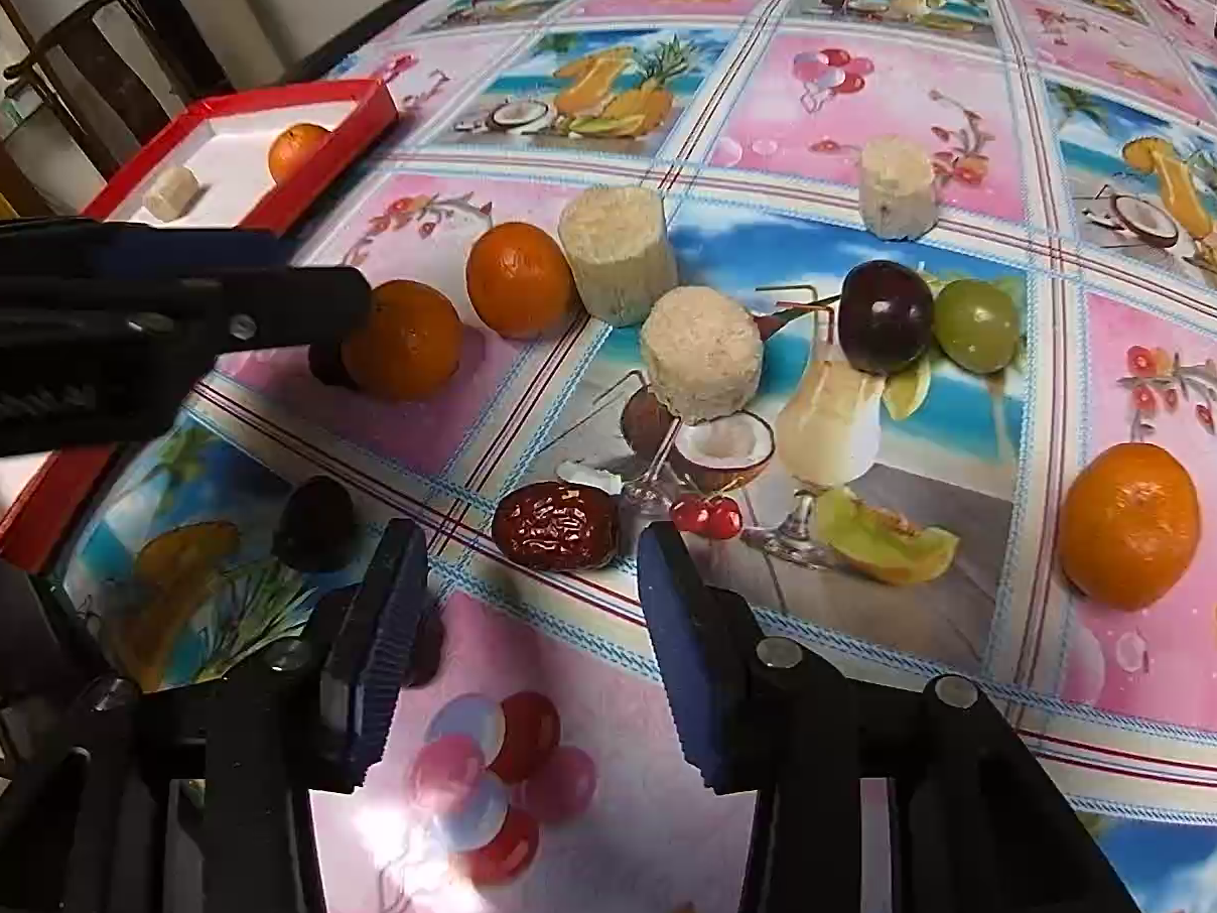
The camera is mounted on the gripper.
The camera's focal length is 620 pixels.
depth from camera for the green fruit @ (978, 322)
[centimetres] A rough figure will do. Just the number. 13
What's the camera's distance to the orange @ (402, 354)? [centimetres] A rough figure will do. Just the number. 17
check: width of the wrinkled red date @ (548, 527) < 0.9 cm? no
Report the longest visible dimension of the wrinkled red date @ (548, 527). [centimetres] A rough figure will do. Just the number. 3
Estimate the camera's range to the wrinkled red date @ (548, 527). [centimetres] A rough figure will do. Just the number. 13
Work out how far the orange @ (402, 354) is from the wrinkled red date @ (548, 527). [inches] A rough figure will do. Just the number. 3
